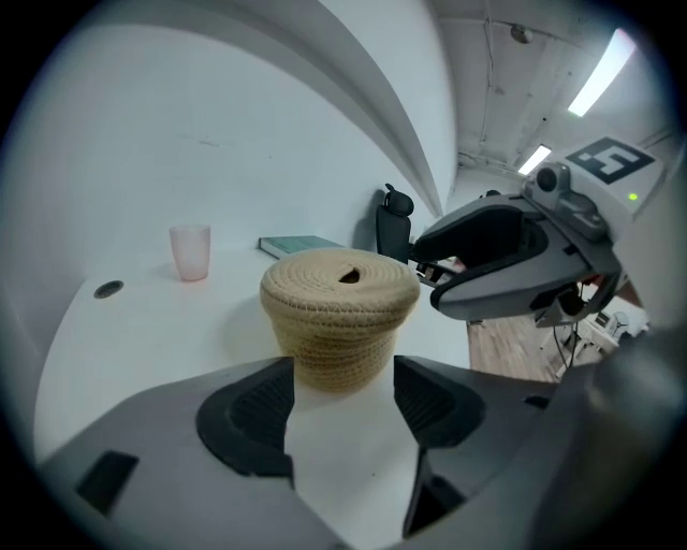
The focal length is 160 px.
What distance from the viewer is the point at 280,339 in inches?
5.43

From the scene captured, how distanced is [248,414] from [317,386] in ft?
0.369

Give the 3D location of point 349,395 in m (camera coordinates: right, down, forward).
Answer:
(0.004, 0.127, 0.148)

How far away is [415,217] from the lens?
2066 mm

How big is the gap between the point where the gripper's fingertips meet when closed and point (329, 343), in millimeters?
20

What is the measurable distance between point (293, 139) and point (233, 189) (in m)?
0.258

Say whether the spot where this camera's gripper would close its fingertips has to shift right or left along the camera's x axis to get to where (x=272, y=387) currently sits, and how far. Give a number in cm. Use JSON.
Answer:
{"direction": "left", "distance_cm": 4.2}

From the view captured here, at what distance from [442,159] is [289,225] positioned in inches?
85.29

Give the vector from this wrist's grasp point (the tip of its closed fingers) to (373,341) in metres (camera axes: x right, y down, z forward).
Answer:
(0.014, -0.001, 0.013)

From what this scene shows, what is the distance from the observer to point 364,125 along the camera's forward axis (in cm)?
62.5

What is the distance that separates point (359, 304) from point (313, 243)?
0.489 metres

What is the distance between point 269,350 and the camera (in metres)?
0.177

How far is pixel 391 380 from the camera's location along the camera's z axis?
0.174 meters

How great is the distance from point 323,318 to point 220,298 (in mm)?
238

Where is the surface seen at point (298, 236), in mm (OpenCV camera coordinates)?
(-178, -150, 598)

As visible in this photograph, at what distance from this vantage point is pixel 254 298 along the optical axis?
26.3cm

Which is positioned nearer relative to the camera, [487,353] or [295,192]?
[295,192]

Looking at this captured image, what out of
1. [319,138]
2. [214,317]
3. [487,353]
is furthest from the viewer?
[487,353]

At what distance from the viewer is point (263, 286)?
0.134m

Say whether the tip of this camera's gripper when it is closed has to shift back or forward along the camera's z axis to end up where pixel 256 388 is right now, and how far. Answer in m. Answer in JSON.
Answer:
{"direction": "back", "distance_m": 0.058}

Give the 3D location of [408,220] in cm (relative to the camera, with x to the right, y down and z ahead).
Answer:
(49.9, -43.7, 119.8)

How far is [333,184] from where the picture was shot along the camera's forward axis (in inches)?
25.60

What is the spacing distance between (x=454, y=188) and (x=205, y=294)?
17.620 feet

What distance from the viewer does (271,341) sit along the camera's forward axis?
7.52 inches

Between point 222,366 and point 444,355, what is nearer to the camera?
point 222,366

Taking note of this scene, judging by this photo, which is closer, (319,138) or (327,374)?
(327,374)

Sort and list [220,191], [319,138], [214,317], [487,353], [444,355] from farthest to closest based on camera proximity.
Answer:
1. [487,353]
2. [319,138]
3. [220,191]
4. [444,355]
5. [214,317]
